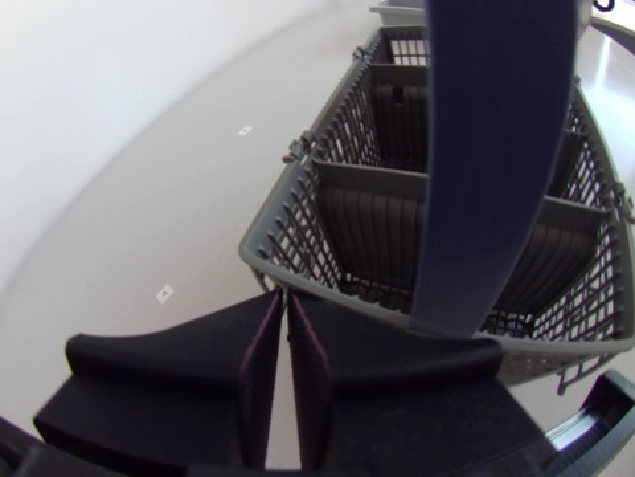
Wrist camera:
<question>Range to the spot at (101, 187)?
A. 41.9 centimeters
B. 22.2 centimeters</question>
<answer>A</answer>
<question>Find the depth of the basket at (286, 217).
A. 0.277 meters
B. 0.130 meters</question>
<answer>B</answer>
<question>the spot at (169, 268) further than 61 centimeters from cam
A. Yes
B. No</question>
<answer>B</answer>
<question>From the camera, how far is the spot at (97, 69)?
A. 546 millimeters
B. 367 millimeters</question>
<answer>B</answer>
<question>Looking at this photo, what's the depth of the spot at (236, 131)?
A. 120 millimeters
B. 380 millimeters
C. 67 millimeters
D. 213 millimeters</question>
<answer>B</answer>
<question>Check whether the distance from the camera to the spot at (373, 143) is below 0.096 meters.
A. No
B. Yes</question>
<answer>A</answer>
